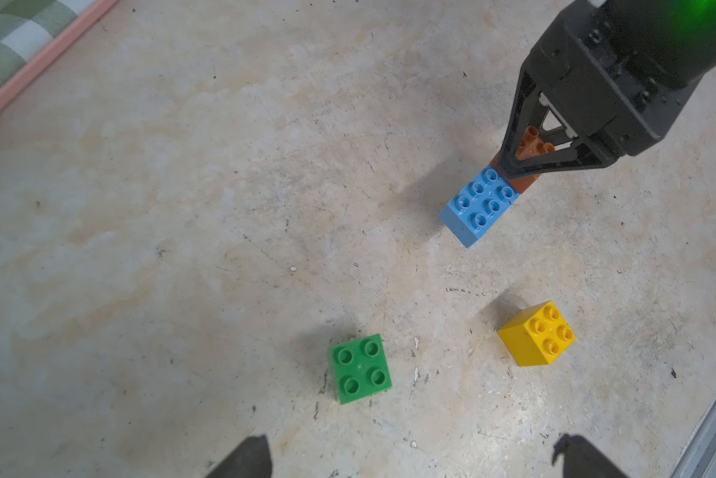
The displacement from the fingertips to the pink tray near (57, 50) in the end-effector frame is 9 inches to the left, 4 inches up and 8 inches forward.
For alignment with the glossy yellow brick near (537, 334), the direction of travel is right.
The distance separating the green brick near (360, 368) from the fingertips is 4 inches.
